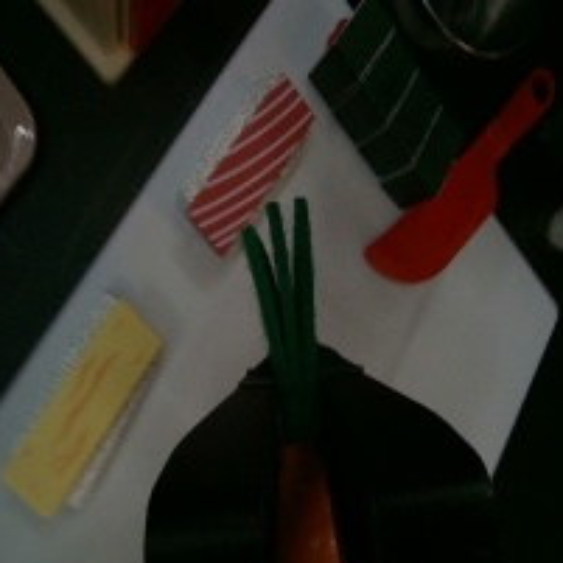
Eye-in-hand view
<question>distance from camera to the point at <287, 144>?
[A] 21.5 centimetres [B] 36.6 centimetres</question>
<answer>A</answer>
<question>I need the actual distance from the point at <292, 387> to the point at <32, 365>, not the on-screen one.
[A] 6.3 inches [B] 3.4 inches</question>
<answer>A</answer>
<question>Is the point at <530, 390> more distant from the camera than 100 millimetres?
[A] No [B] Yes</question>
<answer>B</answer>
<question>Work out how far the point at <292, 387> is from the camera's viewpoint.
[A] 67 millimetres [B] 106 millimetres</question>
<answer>B</answer>
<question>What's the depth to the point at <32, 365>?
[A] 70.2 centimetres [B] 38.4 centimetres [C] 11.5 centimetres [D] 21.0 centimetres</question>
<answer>D</answer>
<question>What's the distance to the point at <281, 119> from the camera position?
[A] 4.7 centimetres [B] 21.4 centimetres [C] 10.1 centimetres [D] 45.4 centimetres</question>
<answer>B</answer>
